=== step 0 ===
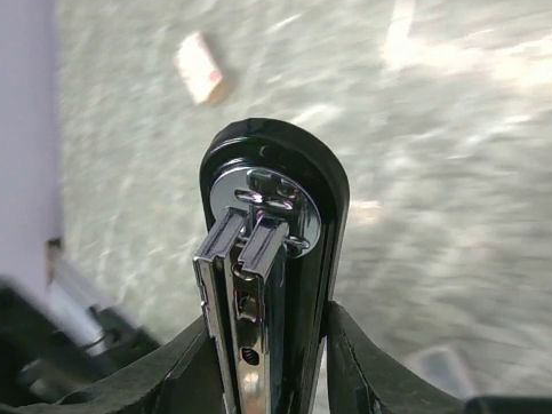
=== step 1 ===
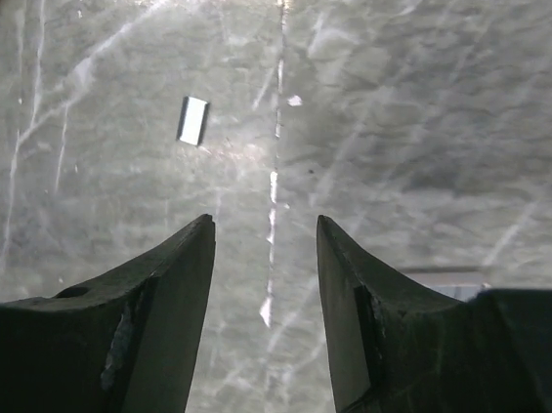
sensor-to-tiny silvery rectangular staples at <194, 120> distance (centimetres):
21.6
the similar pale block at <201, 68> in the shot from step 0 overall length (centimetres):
6.1
